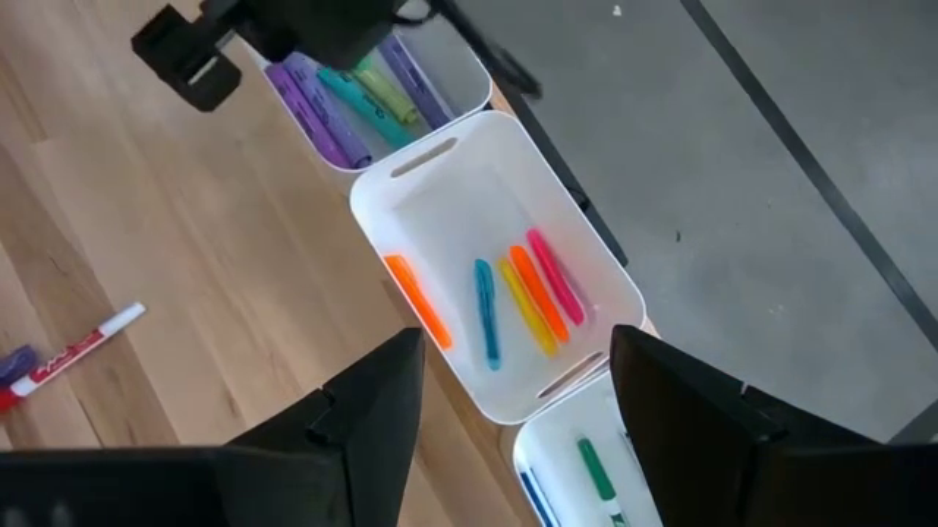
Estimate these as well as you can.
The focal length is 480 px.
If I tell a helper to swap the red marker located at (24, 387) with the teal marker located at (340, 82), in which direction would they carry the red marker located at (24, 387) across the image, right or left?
Right
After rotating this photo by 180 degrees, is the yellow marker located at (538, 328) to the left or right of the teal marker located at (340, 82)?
Left
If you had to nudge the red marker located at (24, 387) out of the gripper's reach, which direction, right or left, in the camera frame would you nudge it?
Left
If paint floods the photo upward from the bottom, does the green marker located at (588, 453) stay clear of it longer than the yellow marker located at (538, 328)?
No
